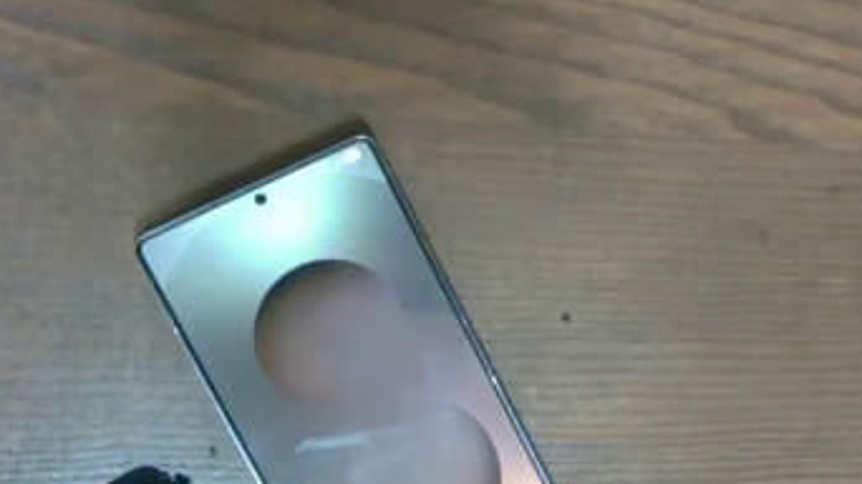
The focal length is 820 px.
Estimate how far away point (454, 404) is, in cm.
27.4
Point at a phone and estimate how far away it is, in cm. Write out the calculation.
Pixel: (311, 301)
Opposite edges: (255, 471), (484, 353)
Size in the image = √((484 - 255)² + (471 - 353)²) = 258 px
Real size ≈ 8.1 cm
Depth = focal length · real size / size in the image = 820 · 8.1 / 258 = 25.7 cm
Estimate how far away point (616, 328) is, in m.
0.296
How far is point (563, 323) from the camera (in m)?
0.289
